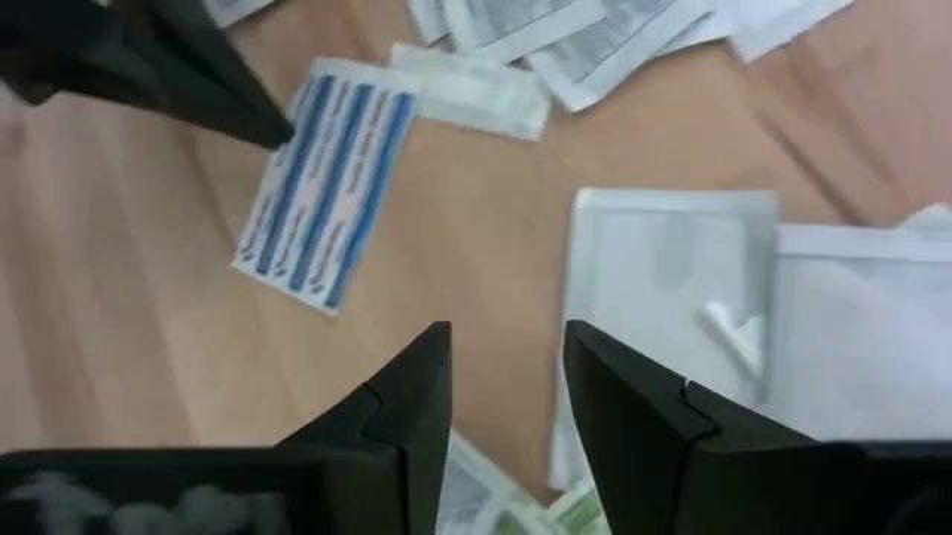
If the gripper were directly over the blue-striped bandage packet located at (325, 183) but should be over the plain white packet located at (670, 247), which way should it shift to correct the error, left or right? right
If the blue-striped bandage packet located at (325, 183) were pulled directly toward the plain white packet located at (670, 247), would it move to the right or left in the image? right
